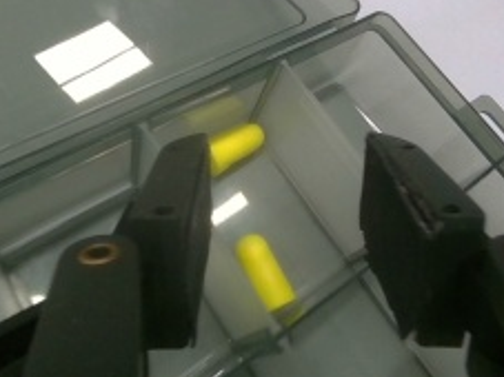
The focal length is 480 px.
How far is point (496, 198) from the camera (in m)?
0.162
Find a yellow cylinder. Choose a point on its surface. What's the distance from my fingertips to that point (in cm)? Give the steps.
Where the fingertips would meet: pixel (281, 176), depth ≈ 11.4 cm
Yellow cylinder: pixel (254, 251), depth ≈ 15.0 cm
Forward = object depth − fingertip depth = 15.0 − 11.4 = 3.6 cm
Right of the fingertips ≈ -0.5 cm
Down from the fingertips ≈ 2.6 cm
Straight-line distance = √(forward² + right² + down²) = √(3.6² + (-0.5)² + 2.6²) = 4.5 cm
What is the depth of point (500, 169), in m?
0.156
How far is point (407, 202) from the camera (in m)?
0.076
